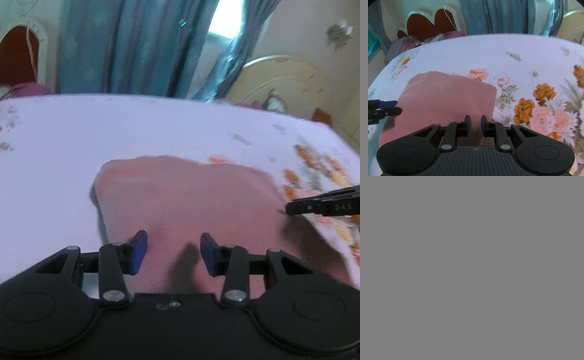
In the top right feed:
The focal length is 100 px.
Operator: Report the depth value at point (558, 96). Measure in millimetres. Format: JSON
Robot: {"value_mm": 157}
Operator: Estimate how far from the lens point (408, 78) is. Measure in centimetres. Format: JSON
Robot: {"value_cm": 29.9}
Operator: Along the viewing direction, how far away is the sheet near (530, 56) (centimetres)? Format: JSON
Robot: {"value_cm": 24.4}
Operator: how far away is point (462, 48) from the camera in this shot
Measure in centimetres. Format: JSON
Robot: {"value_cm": 33.7}
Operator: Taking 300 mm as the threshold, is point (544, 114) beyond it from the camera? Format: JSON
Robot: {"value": false}
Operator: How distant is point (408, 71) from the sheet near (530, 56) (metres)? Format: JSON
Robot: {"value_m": 0.434}
